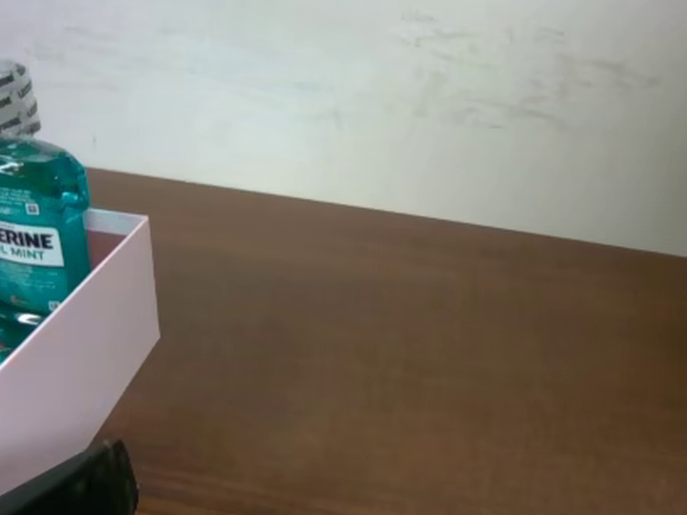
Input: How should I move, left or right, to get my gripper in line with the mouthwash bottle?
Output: Left
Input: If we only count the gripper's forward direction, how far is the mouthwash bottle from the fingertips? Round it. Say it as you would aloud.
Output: Eight inches
